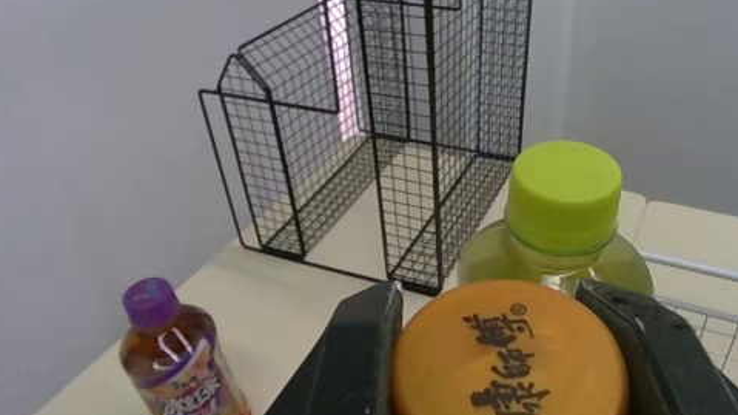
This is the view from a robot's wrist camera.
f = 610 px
Does a tool sliding straight from the orange tea bottle at pixel <174, 363> to the cap at pixel <564, 190> move toward the image's right edge?
=> Yes.
To find the cap at pixel <564, 190> in the image after spotting the orange tea bottle at pixel <174, 363>, should I look left or right?
=> Right.
Would the cap at pixel <564, 190> overhang the gripper less than the orange tea bottle at pixel <174, 363> does?
=> Yes.
Suppose a depth-based mist overlay is applied to the picture. Which of the cap at pixel <564, 190> or the orange tea bottle at pixel <174, 363> would be hidden more by the mist?
=> The orange tea bottle.
If you moved each item into the custom-cut foam slot meant for the other, which would refuse to go in, the cap at pixel <564, 190> or the orange tea bottle at pixel <174, 363>?
=> The orange tea bottle.
Suppose a sound pulse were emitted from the camera. Which would it hit sooner, the orange tea bottle at pixel <174, 363> or the cap at pixel <564, 190>?
=> The cap.
